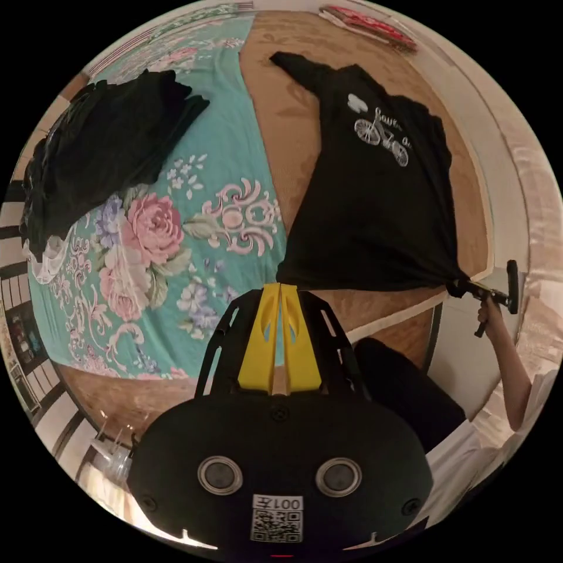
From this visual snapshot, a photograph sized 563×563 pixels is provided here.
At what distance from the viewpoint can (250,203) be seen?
0.22 meters

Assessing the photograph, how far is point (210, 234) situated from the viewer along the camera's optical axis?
0.724ft

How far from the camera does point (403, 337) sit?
3.213ft

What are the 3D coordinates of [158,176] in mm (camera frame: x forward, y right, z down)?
(190, -213, -182)

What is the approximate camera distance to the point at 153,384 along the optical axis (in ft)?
2.76

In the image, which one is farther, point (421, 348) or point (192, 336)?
point (421, 348)

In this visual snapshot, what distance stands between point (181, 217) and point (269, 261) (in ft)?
0.51

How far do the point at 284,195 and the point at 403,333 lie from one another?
4.027 ft

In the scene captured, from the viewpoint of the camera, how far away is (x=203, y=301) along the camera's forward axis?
0.23 m

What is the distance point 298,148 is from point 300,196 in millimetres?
91

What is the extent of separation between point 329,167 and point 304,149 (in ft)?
0.17

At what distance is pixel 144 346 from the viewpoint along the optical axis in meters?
0.23

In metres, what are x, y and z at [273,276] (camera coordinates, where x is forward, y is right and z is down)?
(0.244, -0.018, -0.013)

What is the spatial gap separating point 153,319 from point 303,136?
402mm

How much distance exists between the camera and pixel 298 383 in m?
0.06

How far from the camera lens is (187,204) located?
208 mm

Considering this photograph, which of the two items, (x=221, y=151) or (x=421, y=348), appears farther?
(x=421, y=348)

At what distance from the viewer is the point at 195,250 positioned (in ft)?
0.72

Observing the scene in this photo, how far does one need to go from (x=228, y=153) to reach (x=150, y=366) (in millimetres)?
411

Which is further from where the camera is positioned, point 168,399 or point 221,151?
point 168,399

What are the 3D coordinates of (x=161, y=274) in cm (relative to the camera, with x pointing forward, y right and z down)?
(21.7, -19.6, -1.8)
